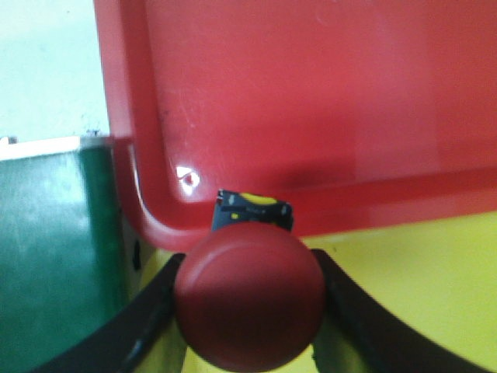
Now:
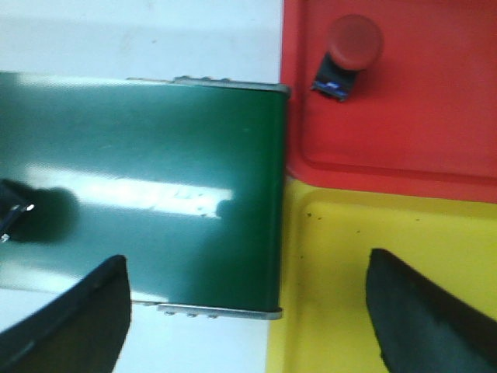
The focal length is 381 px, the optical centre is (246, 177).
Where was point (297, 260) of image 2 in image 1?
hidden
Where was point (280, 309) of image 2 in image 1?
out of view
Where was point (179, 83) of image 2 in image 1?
out of view
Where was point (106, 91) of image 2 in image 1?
out of view
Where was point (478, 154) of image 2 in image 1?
[395, 147]
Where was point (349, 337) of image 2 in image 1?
out of view
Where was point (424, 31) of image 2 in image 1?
out of view
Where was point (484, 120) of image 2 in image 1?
[396, 101]
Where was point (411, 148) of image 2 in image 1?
[308, 158]
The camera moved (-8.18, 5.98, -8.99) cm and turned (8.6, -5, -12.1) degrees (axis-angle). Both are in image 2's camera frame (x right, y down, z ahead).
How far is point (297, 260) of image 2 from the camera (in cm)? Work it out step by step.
In image 1: hidden, so can't triangulate
Estimated depth ≈ 31.8 cm
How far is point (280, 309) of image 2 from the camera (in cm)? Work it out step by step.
In image 1: out of view, so can't triangulate
Estimated depth ≈ 25.3 cm
